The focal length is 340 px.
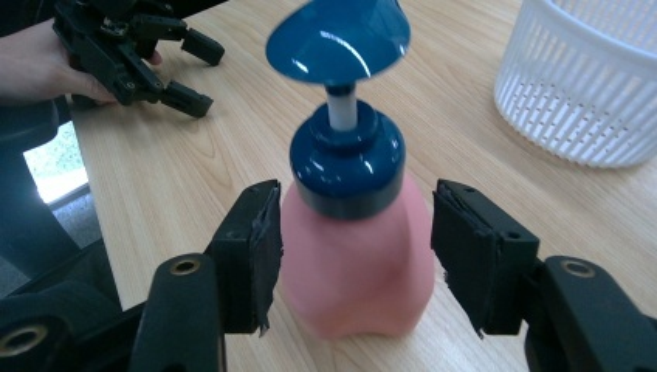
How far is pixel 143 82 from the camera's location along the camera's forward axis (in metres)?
0.28

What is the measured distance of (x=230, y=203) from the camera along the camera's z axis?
0.26 metres

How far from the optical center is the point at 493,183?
242 mm

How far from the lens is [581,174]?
239 millimetres

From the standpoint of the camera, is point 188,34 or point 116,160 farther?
point 188,34

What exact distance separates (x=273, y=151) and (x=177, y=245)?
105 millimetres

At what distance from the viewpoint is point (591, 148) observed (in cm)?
22.2

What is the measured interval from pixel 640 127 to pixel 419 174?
131 mm

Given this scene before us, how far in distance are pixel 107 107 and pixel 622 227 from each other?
45.0cm

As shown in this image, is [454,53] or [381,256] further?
[454,53]

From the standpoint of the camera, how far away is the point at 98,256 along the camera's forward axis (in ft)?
1.05

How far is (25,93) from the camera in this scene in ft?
0.92

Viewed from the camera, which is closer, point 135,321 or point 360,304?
point 135,321

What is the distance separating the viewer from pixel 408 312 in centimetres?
15.5

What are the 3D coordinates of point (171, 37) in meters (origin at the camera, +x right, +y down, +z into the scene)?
(-0.159, -0.150, 0.341)

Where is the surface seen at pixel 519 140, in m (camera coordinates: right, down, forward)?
(0.150, -0.035, 0.263)

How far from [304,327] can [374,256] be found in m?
0.10

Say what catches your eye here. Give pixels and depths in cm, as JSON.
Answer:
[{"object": "pink pump bottle", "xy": [357, 256], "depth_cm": 13.0}]
